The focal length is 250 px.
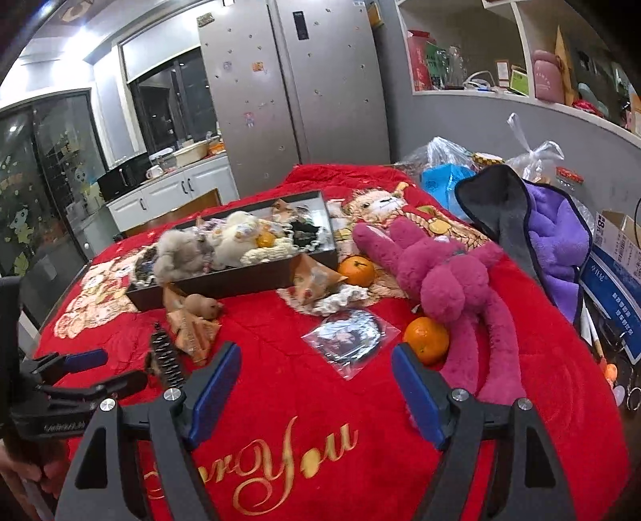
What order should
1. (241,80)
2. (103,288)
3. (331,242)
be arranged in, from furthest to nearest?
1. (241,80)
2. (103,288)
3. (331,242)

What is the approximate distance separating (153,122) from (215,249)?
7.708 feet

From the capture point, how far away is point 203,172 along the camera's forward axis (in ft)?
5.066

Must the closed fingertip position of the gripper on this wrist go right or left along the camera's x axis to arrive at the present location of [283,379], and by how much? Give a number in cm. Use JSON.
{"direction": "left", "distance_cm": 2.8}

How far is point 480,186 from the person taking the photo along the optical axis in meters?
0.271

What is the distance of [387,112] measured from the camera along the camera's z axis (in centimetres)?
112.9

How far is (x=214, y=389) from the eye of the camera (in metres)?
0.080

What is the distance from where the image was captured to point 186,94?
1477mm

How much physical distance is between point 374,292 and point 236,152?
1.225 m

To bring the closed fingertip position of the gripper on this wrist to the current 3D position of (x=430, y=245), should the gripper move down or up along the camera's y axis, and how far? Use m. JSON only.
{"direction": "up", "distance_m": 0.064}

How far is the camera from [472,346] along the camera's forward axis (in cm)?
15.5

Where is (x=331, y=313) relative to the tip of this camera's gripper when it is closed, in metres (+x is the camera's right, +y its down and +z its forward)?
(0.013, -0.003, 0.097)

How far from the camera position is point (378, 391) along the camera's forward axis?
170 millimetres

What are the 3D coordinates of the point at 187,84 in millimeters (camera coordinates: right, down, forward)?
(-1103, -1656, 1419)

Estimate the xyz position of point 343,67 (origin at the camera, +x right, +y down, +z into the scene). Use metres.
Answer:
(0.138, -1.053, 0.898)

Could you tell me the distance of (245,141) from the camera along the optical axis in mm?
1117

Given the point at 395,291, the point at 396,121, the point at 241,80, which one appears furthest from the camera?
the point at 396,121

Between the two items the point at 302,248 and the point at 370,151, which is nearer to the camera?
the point at 302,248

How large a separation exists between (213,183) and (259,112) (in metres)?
0.749

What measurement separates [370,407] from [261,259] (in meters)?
0.187

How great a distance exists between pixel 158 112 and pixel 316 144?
168.9 centimetres

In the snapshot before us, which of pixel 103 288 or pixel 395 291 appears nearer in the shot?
pixel 395 291

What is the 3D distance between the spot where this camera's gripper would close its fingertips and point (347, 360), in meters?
0.079

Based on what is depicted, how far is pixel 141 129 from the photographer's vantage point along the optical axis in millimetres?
1568

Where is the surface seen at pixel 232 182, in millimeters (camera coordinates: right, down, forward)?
(-604, -682, 1621)

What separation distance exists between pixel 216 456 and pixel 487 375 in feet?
0.717

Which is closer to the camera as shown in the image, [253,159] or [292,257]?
[292,257]
